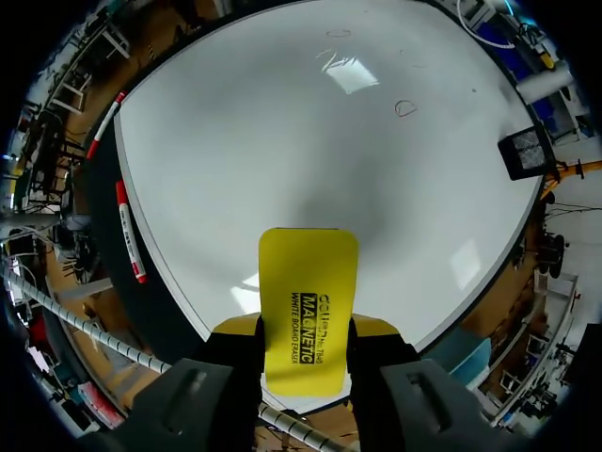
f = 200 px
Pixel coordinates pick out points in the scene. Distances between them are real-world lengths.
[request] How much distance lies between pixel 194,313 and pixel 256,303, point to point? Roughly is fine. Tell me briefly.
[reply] 8 centimeters
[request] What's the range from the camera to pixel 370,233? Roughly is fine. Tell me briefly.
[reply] Estimated at 19 centimeters.
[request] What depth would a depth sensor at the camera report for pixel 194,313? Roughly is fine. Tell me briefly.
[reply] Depth: 19 centimeters.
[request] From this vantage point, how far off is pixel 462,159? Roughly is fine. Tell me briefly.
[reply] 19 centimeters from the camera.
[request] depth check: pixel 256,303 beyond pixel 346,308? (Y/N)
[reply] Y.
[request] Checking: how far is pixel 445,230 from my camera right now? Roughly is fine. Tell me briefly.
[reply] Depth: 19 centimeters.
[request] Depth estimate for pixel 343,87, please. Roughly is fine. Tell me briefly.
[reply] Pixel 343,87 sits about 19 centimeters away.
